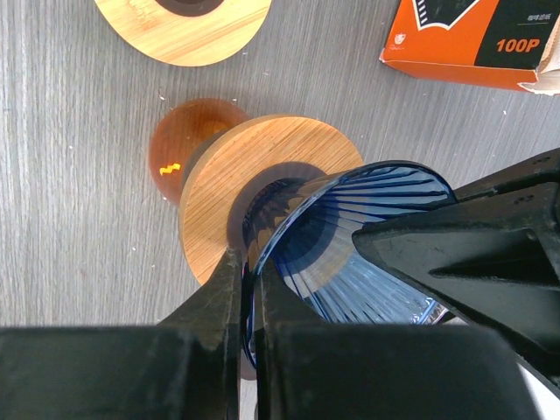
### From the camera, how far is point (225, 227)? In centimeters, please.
About 16.9 centimeters.

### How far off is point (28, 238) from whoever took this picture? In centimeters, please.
About 26.3 centimeters.

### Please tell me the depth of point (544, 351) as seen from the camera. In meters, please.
About 0.136 meters.

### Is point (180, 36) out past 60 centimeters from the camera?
No.

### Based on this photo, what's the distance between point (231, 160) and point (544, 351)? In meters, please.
About 0.136 meters.

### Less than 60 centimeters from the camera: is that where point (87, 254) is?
Yes.

